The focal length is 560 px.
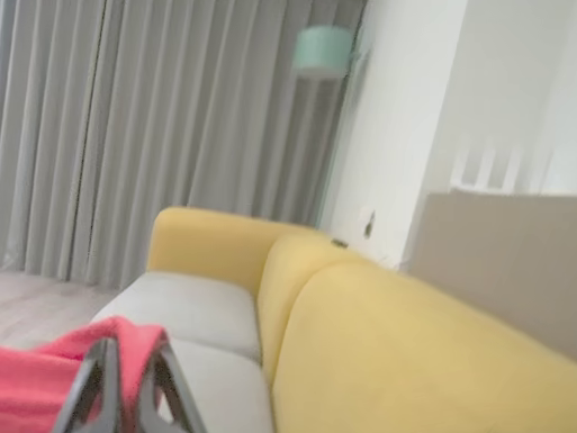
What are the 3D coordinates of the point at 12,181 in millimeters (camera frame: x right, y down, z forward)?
(-1836, -278, 3547)

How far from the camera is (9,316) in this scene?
8.237ft

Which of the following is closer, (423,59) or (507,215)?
(507,215)

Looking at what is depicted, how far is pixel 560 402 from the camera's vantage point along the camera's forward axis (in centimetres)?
56.8

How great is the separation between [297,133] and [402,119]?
5.116ft

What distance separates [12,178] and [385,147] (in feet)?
8.116

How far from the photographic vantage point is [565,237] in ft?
3.388

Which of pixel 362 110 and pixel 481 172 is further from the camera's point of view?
pixel 362 110

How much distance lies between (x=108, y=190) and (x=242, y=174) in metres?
0.877

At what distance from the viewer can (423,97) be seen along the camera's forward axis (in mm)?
2006

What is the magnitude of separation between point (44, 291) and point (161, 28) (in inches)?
70.75

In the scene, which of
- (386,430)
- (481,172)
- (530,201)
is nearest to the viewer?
(386,430)

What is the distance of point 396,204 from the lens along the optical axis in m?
2.013

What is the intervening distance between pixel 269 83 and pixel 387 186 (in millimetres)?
1711

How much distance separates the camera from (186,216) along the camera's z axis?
2.886m

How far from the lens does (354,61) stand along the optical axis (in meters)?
3.642

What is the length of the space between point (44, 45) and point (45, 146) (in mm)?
638

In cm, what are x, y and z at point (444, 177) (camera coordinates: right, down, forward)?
(42.3, -10.0, 179.9)

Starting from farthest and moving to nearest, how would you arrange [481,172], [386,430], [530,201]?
[481,172]
[530,201]
[386,430]

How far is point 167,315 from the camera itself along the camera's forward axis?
180.6cm

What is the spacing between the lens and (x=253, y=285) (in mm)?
2778

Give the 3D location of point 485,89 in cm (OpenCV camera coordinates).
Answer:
(51.2, -33.3, 179.3)

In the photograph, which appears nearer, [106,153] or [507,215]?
[507,215]
